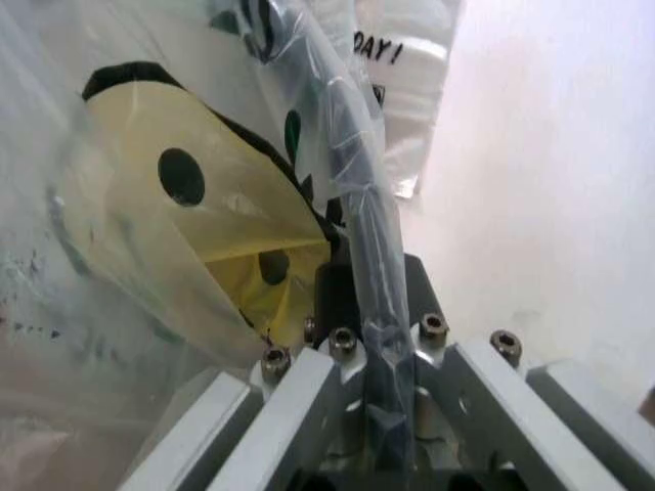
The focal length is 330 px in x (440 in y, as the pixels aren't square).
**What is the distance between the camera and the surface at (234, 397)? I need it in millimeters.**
About 74 millimeters.

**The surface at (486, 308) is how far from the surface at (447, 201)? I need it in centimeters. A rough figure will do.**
About 12 centimeters.

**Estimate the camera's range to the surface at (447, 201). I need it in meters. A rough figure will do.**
About 0.40 meters.

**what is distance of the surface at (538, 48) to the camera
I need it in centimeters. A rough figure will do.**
About 32 centimeters.

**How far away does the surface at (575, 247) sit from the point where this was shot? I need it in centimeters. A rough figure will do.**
About 38 centimeters.

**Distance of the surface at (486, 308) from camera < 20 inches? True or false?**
True.

